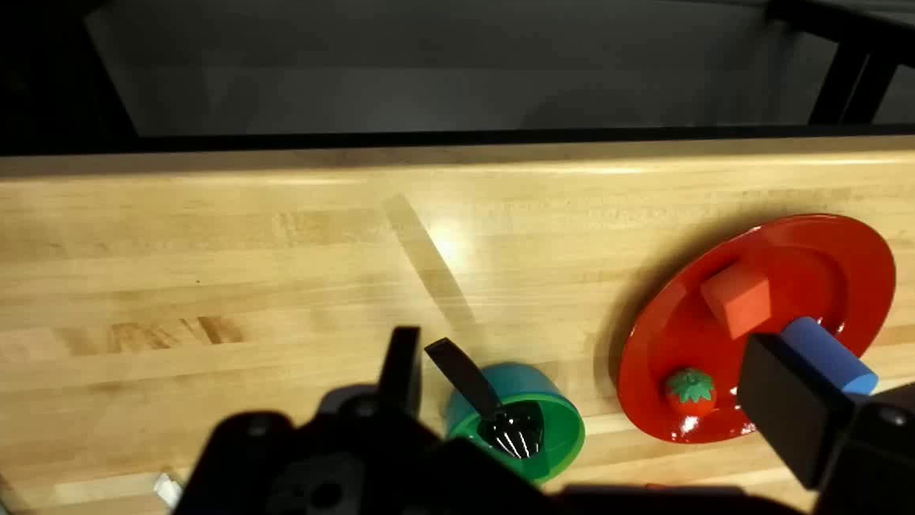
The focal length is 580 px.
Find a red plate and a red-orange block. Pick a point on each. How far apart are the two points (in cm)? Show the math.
Red plate: at (823, 255), depth ≈ 49.6 cm
Red-orange block: at (734, 291), depth ≈ 44.7 cm
Offset in the image plane ≈ 10.2 cm
Depth offset = 49.6 - 44.7 = 4.9 cm
Total distance = sqrt(offset in the image plane^2 + depth offset^2) = sqrt(10.2^2 + 4.9^2) = 11.3 cm
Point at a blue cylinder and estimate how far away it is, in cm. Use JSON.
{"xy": [809, 339], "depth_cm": 51.3}
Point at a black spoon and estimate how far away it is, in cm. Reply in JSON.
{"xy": [509, 431], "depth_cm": 46.5}
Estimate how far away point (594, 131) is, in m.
0.455
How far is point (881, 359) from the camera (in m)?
0.607
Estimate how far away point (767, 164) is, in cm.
43.4
